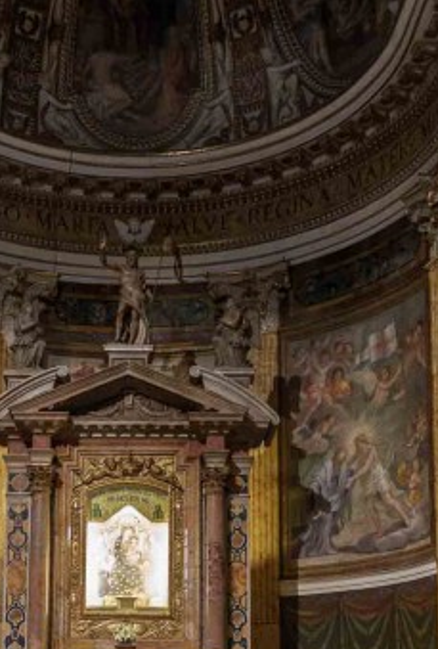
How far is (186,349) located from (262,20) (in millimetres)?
5279

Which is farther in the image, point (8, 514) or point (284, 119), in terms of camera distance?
point (284, 119)

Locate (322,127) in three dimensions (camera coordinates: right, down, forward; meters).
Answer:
(1.53, -2.92, 23.61)

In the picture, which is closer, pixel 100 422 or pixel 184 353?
pixel 100 422

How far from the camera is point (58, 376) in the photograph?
66.3 ft

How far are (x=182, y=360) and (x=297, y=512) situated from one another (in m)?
2.77

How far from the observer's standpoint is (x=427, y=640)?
66.2ft

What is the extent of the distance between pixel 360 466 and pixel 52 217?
6.27m

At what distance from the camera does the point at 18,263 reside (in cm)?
2404

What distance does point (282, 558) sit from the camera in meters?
22.9

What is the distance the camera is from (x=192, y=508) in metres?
19.7

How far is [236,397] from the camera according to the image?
20.2 m

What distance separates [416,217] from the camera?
2100 centimetres

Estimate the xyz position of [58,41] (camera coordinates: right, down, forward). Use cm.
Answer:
(-257, -453, 2523)

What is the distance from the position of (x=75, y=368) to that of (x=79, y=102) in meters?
4.97

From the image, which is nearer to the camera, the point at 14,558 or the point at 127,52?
the point at 14,558

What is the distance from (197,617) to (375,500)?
379 cm

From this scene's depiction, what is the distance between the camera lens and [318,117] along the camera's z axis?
77.6 ft

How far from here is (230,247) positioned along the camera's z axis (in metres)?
24.6

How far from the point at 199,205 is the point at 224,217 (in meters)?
0.44

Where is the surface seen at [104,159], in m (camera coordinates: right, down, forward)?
(-1.81, -2.60, 25.02)
